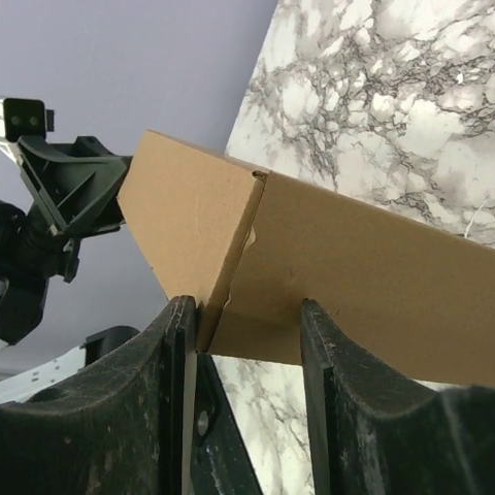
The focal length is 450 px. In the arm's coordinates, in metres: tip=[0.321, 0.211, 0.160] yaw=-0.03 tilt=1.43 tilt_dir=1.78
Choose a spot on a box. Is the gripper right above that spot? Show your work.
Box: pixel (256, 241)
Spot straight below the gripper: (254, 307)
Gap right in the image ≈ 0.018 m
Gap up in the image ≈ 0.015 m
Image right, in the arm's axes = (cos(yaw), sin(yaw)) = (cos(-0.03), sin(-0.03)) = (1.000, -0.030)
Image up, in the arm's axes = (-sin(yaw), cos(yaw)) = (0.030, 1.000)
Move = gap right × image right + gap up × image up = 0.018 × (1.000, -0.030) + 0.015 × (0.030, 1.000) = (0.018, 0.014) m
Goal = tip + move = (0.321, 0.211) + (0.018, 0.014) = (0.339, 0.225) m
Distance to move = √(0.018² + 0.014²) = 0.023 m
Lined up (within 0.02 m)? 0.023 ≥ 0.02, so no
